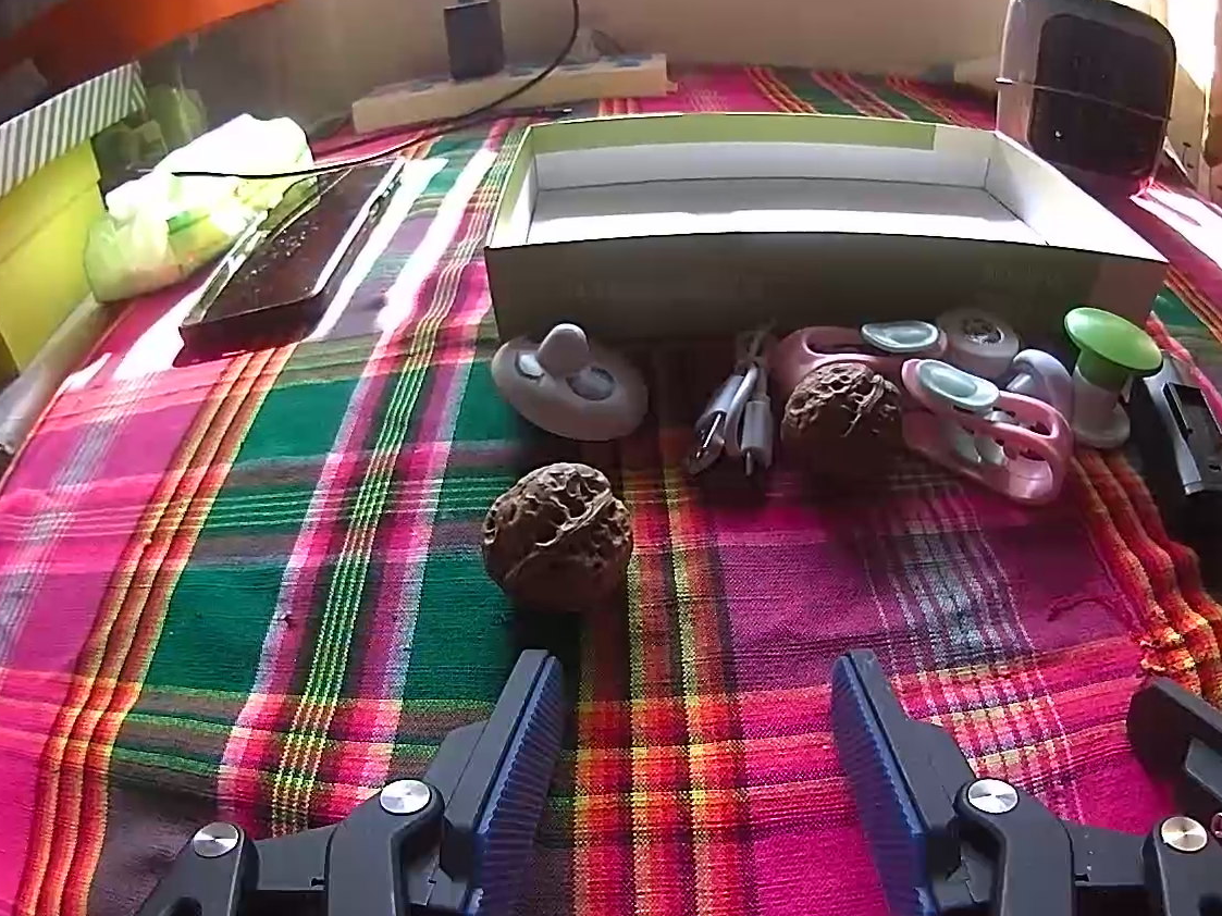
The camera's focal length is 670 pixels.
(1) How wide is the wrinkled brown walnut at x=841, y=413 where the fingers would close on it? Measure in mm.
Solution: 28 millimeters
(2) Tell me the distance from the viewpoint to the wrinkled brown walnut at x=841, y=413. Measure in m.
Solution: 0.151 meters
